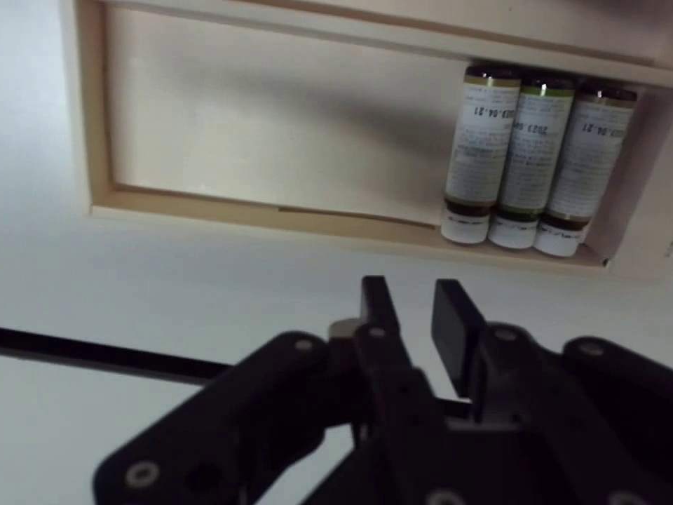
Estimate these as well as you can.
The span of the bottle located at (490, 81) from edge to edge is 23 mm.
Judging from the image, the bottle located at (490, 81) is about 79 mm long.
